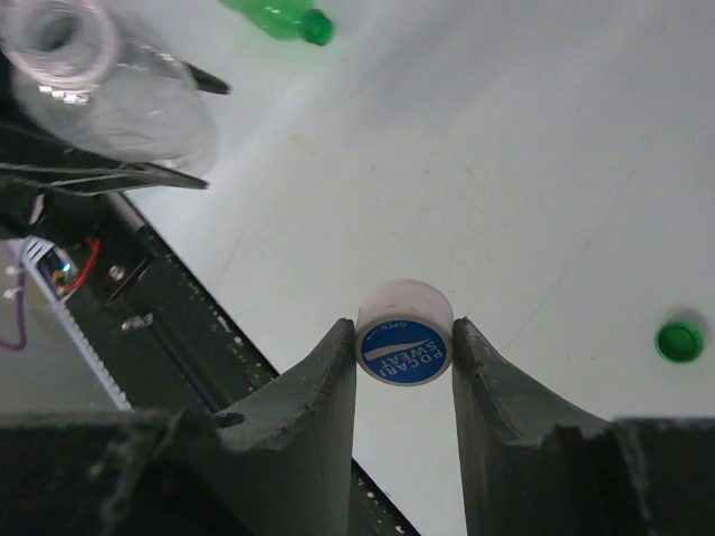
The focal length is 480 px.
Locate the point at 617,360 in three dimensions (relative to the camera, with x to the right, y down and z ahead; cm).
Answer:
(19.1, 6.8, 33.5)

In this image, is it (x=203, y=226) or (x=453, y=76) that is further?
(x=203, y=226)

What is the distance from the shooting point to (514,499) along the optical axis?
2.42 inches

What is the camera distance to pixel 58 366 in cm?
51.1

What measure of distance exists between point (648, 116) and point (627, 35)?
0.266ft

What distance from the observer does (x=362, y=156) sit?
45.2cm

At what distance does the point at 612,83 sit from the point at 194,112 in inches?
13.14

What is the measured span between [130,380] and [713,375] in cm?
49.1

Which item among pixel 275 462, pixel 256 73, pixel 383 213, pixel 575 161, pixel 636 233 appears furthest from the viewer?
pixel 256 73

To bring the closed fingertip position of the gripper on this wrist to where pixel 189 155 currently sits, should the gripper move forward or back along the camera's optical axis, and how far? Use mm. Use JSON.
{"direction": "forward", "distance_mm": 122}

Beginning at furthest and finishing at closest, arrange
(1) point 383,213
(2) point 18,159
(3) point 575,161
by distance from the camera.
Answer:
(1) point 383,213 → (3) point 575,161 → (2) point 18,159

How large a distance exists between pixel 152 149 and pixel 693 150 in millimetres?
379

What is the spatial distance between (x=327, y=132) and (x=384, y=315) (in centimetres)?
37.5

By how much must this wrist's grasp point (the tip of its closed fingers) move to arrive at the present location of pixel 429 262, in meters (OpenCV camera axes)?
(0.047, -0.022, 0.256)

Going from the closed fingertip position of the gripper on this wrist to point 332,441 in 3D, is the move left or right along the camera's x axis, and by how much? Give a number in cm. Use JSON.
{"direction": "left", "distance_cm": 2.0}

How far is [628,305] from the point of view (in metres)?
0.341

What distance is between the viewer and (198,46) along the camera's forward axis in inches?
22.08

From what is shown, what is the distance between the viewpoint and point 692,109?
0.357 m

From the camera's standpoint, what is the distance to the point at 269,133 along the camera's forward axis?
496mm

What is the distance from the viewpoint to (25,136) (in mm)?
234

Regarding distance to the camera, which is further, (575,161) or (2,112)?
(575,161)

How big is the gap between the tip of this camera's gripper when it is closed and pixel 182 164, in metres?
0.187

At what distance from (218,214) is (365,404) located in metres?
0.240

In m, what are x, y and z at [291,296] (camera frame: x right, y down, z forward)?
(-0.058, 0.026, 0.443)

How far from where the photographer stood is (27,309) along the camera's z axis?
0.547m

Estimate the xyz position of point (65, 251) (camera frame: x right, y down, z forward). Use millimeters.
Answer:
(-307, -17, 540)

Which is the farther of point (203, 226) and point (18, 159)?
point (203, 226)
